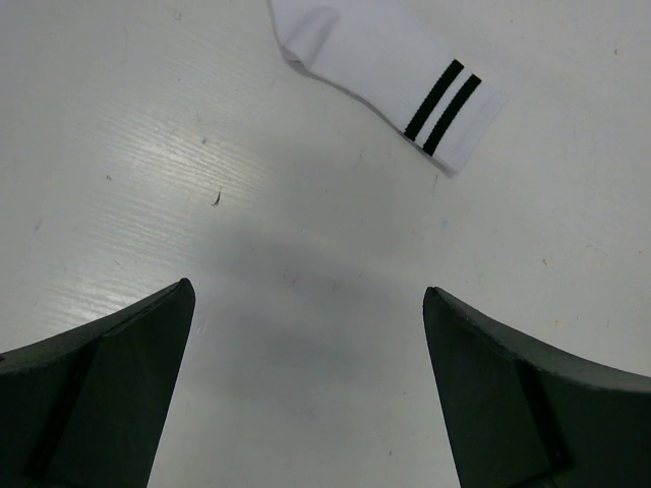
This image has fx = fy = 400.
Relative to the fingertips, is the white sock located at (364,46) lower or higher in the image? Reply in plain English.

The white sock located at (364,46) is higher in the image.

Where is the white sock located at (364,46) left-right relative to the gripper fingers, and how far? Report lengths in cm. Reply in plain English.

Estimate: 3.2 cm right.

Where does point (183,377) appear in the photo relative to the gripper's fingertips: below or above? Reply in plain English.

Point (183,377) appears below the gripper's fingertips in the photo.

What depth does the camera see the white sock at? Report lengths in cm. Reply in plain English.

The camera is 28.1 cm from the white sock.

